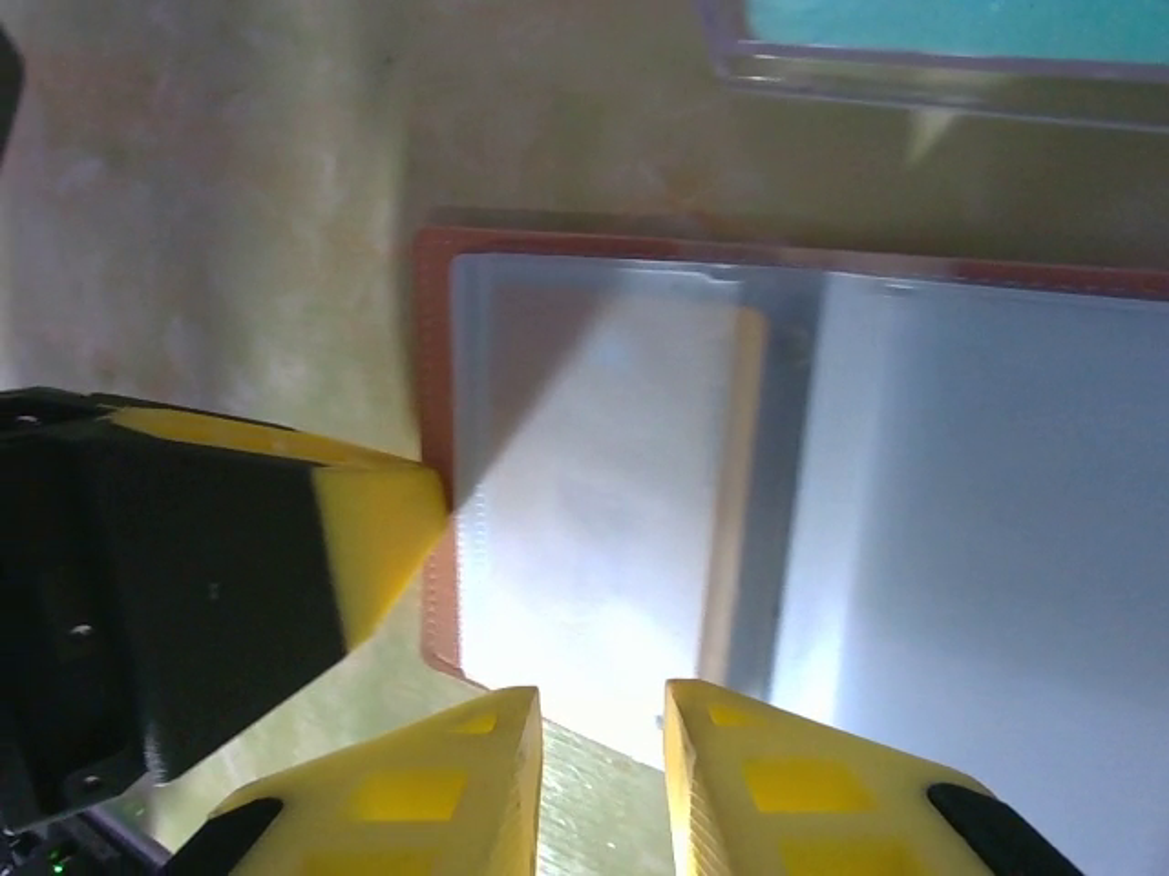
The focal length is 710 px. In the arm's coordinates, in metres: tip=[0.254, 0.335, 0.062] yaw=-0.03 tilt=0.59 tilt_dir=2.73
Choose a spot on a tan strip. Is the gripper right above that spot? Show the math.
Tan strip: pixel (737, 495)
Going straight down, the gripper lands at: (736, 583)
Offset right in the image ≈ -0.001 m
Offset up in the image ≈ 0.017 m
Image right, in the arm's axes = (cos(yaw), sin(yaw)) = (cos(-0.03), sin(-0.03)) = (1.000, -0.030)
Image up, in the arm's axes = (-sin(yaw), cos(yaw)) = (0.030, 1.000)
Move = offset right × image right + offset up × image up = -0.001 × (1.000, -0.030) + 0.017 × (0.030, 1.000) = (0.000, 0.017) m
New position = tip + move = (0.254, 0.335) + (0.000, 0.017) = (0.254, 0.352) m
Distance to move = √(0.000² + 0.017²) = 0.017 m
Lined up (within 0.02 m)? 0.017 < 0.02, so yes
